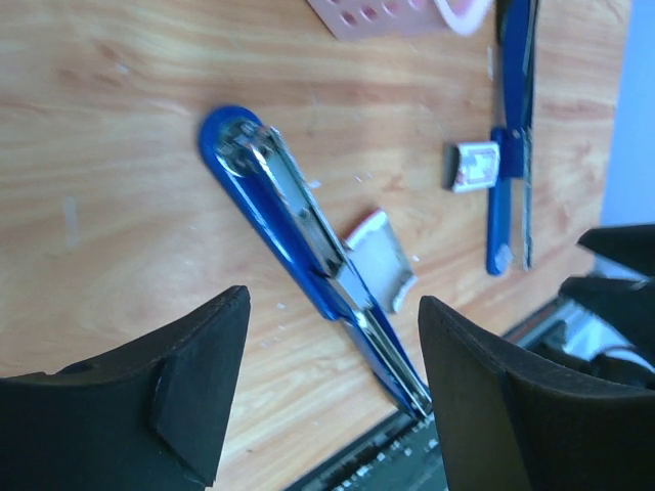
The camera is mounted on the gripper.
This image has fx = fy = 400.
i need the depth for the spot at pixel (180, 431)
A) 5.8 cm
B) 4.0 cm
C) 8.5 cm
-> C) 8.5 cm
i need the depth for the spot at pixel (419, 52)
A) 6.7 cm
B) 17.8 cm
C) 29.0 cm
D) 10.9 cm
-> C) 29.0 cm
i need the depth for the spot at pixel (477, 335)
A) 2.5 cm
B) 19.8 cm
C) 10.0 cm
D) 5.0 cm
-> C) 10.0 cm
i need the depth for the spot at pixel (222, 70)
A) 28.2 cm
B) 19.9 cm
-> B) 19.9 cm
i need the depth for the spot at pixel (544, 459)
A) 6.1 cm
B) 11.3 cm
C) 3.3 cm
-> A) 6.1 cm
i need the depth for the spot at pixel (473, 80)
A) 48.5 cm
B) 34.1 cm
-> B) 34.1 cm
